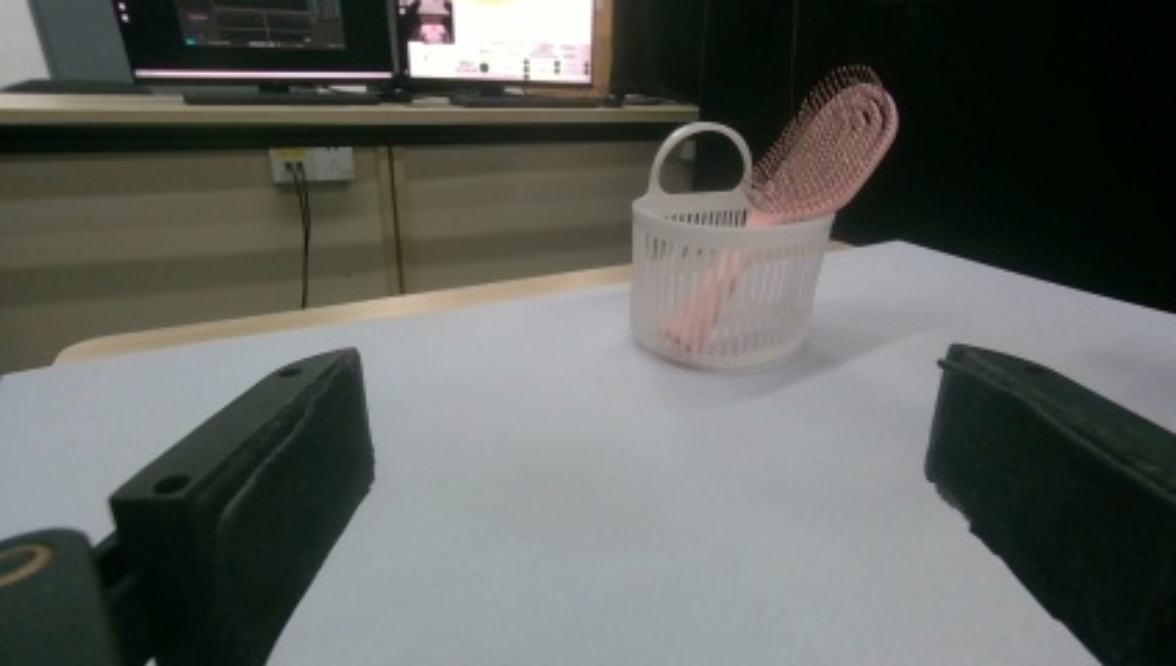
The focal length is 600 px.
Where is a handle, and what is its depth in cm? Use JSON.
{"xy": [697, 129], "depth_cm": 39.7}
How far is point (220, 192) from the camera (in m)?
1.256
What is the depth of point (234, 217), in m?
1.286
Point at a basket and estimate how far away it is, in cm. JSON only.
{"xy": [725, 273], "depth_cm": 34.7}
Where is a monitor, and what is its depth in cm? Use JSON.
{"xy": [486, 45], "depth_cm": 173.4}
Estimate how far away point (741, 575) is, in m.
0.227
